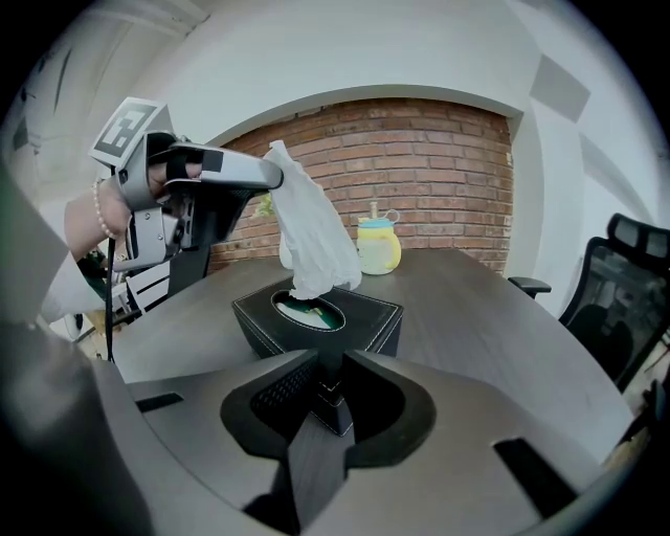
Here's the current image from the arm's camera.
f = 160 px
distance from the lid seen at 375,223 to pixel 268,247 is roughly 25 inches
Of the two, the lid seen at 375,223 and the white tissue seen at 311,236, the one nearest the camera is the white tissue.
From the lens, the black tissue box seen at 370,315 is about 6 inches away.
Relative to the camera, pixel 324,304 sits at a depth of 7 inches.
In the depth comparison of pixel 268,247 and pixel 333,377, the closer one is pixel 333,377.
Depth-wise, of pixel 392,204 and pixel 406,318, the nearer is pixel 406,318.
